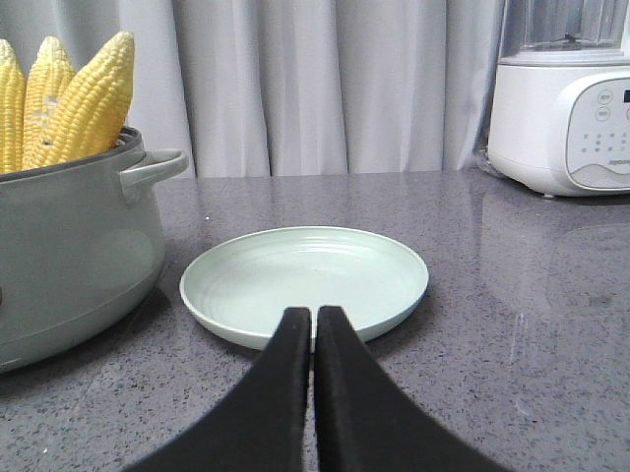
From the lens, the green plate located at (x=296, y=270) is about 44.3 cm away.
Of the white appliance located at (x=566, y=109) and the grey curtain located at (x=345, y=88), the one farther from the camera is the grey curtain.
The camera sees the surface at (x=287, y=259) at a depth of 46.1 cm.
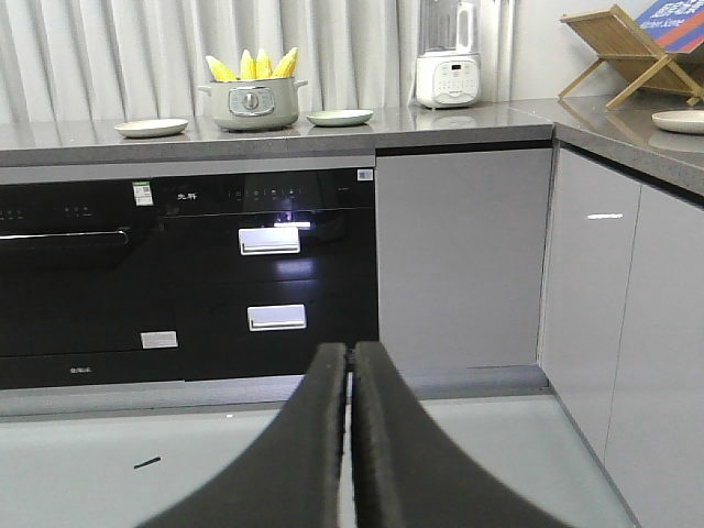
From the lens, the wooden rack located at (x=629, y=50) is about 159.6 cm away.
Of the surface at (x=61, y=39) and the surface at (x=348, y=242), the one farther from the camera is the surface at (x=61, y=39).
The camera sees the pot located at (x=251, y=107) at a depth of 144.3 cm.
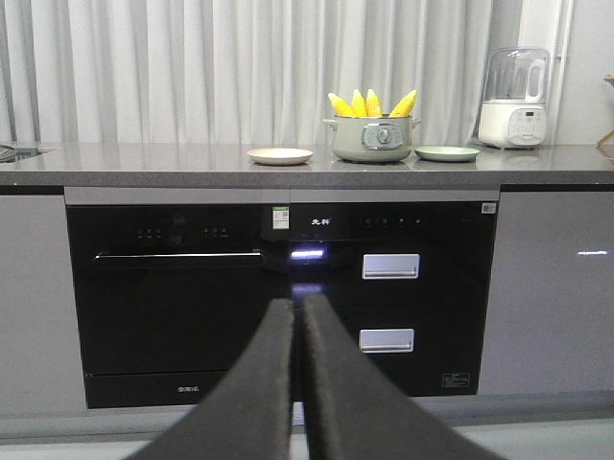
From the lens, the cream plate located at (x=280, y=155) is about 145.5 cm away.
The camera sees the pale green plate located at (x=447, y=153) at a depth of 142.4 cm.
